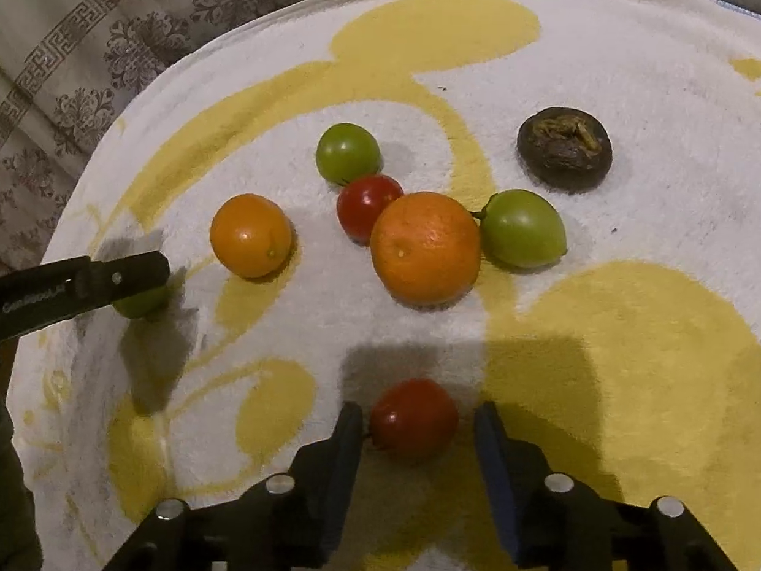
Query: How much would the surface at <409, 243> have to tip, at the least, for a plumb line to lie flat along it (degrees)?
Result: 68
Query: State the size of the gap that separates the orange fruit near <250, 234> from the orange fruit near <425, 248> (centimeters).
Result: 5
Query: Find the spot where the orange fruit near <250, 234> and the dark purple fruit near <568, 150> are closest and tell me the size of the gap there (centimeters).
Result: 10
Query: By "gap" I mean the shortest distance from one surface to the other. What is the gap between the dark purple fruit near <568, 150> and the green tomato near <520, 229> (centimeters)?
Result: 2
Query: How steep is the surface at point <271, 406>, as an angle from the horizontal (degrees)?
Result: 0
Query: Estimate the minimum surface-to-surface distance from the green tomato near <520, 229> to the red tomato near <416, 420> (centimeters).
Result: 5
